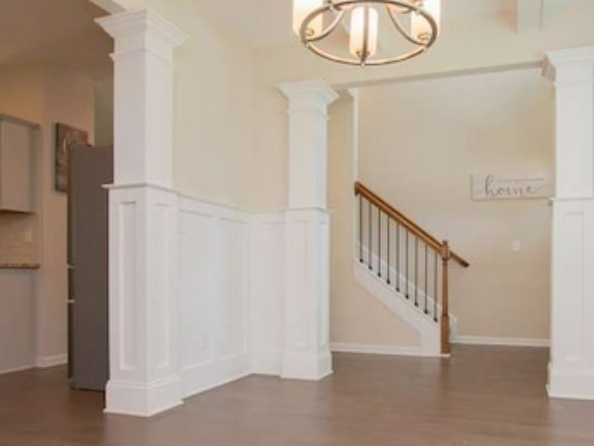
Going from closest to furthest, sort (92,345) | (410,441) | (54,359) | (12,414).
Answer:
1. (410,441)
2. (12,414)
3. (92,345)
4. (54,359)

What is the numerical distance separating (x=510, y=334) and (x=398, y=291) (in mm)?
1515

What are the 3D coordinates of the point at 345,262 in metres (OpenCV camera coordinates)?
(0.53, 0.43, 5.03)

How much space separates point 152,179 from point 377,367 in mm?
2353

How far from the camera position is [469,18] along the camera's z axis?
3346 mm

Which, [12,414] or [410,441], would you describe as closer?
[410,441]

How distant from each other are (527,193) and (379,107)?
2145 millimetres

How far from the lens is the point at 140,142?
9.96ft

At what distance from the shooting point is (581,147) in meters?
2.96

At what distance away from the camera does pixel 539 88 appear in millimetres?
5387

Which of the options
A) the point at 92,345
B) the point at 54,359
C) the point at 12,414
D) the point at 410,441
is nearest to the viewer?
the point at 410,441

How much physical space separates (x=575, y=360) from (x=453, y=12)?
248 centimetres

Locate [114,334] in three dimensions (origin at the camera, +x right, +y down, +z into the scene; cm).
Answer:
(-106, 68, 299)

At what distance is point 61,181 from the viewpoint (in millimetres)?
4972

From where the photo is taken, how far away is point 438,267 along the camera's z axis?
5.43 m

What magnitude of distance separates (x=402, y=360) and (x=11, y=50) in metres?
4.35

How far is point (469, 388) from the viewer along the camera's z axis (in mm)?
3137

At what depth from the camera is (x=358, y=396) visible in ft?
9.91

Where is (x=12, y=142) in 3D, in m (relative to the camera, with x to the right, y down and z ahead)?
(-2.43, -0.66, 4.76)

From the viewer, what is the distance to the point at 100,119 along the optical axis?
22.9 ft

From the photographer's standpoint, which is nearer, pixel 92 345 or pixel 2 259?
pixel 92 345

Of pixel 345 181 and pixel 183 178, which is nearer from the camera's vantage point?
pixel 183 178

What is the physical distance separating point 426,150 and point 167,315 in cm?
397
